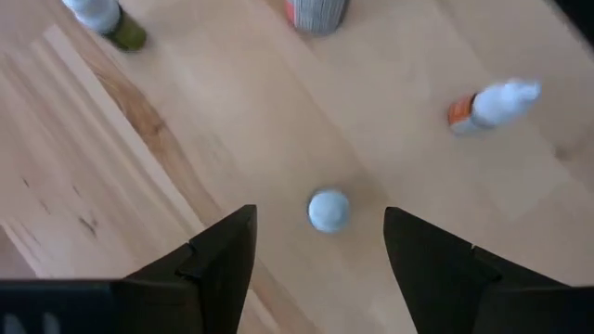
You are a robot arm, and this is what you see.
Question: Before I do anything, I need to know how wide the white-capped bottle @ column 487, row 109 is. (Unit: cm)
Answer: about 1.8 cm

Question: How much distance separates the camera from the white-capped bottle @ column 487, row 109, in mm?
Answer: about 132 mm

